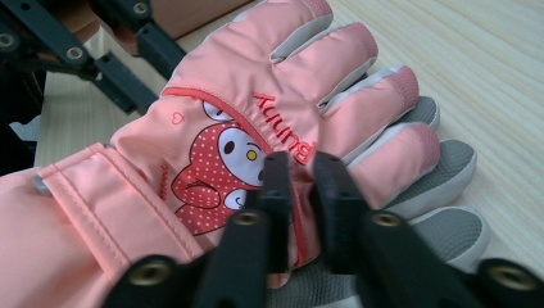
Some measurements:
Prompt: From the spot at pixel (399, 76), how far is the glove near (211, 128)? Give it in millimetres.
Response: 95 mm

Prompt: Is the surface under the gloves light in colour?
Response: Yes, it's light.

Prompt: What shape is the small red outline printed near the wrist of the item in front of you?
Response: A heart

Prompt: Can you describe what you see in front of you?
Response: I see pink padded gloves with grey palms lying on a pale wood-grain surface. The top one has a cartoon character in a red hood with white dots printed on it, along with some red lettering. Black gripper parts are visible in the foreground, and more black linkages show at the upper left.

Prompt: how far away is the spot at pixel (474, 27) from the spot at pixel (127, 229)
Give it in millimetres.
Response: 244 mm

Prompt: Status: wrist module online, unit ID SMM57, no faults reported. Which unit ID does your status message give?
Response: The unit ID is SMM57.

